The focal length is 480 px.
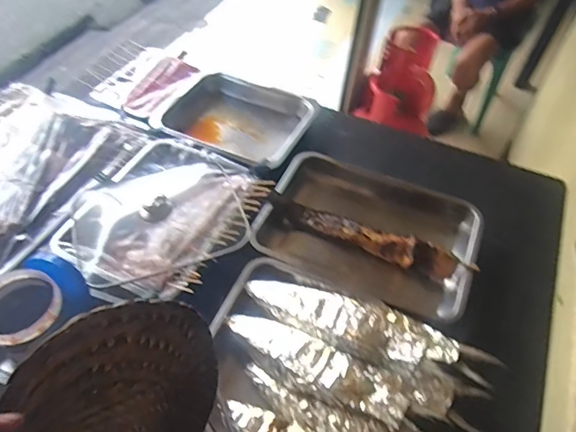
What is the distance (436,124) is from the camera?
2453 millimetres

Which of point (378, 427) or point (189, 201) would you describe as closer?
point (378, 427)

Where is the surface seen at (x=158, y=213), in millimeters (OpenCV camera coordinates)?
(-243, -5, 891)

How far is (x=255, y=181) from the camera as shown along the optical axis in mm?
994

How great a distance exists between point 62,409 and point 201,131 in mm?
943

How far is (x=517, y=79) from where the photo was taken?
2.551 meters

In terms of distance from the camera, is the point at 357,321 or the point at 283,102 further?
the point at 283,102

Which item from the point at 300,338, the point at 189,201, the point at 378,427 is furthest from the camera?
the point at 189,201

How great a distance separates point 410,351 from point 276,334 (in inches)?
7.72

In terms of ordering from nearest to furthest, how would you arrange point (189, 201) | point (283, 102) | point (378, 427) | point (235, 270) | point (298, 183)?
point (378, 427) < point (235, 270) < point (189, 201) < point (298, 183) < point (283, 102)

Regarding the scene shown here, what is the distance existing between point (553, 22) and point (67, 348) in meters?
2.665

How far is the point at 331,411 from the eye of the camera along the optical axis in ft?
2.201

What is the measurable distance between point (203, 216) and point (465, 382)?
0.522 metres

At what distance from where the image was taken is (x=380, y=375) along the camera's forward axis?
0.700 m

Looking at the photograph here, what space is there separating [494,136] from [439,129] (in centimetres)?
26.1

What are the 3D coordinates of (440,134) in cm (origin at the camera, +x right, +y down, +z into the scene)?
(76.8, -41.5, 247.2)

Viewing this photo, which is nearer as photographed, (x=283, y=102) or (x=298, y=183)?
(x=298, y=183)

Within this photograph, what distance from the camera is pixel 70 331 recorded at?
1.077 feet

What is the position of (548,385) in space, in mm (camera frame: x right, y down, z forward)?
(410, 268, 776)

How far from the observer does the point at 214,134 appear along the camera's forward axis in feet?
3.943

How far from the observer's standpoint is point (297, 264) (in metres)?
0.942

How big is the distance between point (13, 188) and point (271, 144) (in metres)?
0.600

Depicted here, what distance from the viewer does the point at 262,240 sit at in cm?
96.3
